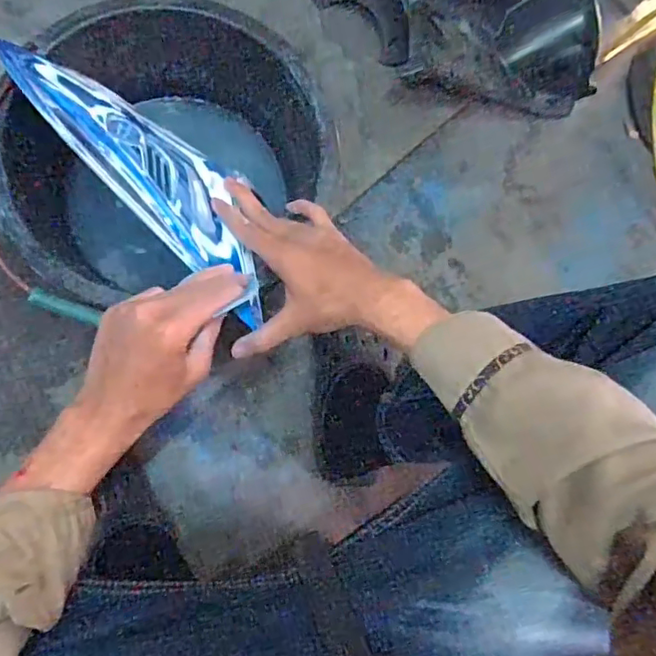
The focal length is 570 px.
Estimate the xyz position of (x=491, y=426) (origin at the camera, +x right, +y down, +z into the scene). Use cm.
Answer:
(11.3, 6.8, 40.6)

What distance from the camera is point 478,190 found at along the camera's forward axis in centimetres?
90.1

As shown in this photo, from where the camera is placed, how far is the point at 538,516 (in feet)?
1.288

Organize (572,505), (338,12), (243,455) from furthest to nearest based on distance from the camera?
(338,12)
(243,455)
(572,505)

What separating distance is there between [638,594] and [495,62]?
2.568 ft

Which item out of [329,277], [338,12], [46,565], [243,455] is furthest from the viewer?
[338,12]

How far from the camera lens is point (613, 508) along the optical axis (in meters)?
0.365

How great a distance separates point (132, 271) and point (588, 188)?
71.2 centimetres

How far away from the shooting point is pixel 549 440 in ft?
1.280

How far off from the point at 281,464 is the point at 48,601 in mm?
452

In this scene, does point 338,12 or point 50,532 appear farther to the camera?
point 338,12

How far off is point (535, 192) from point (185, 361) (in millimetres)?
697

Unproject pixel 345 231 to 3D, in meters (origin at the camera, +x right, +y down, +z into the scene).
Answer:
(0.025, -0.143, 0.845)

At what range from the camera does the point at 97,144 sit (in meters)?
0.477

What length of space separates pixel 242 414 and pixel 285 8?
2.021 feet

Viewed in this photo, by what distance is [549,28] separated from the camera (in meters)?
0.863

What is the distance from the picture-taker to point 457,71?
86.8 centimetres

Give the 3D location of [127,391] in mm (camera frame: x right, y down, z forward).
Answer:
(-142, 45, 399)

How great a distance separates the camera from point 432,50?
2.762ft

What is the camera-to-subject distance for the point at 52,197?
0.566m

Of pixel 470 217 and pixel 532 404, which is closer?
pixel 532 404

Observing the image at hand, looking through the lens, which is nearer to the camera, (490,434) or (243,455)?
(490,434)

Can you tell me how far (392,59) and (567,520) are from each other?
703 millimetres
